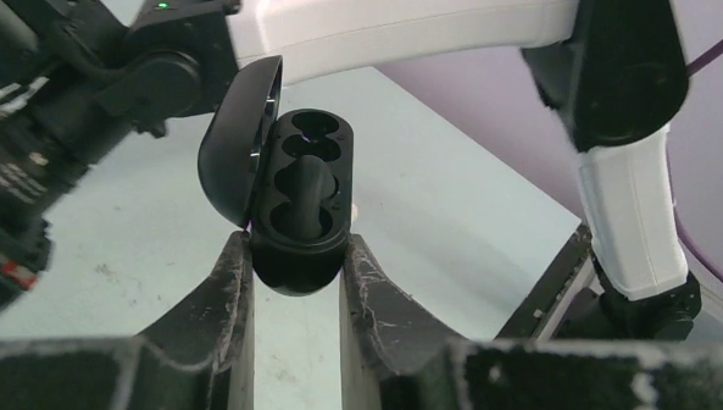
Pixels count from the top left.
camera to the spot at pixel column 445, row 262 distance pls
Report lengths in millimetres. It's 602 mm away.
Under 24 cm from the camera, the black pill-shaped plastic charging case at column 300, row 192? yep
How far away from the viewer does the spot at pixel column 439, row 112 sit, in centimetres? 91.4 cm from the camera.
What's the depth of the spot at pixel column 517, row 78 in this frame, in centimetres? The depth is 82.4 cm.
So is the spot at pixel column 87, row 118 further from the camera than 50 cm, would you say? nope
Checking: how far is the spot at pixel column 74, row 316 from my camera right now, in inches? Looks like 14.9 in.
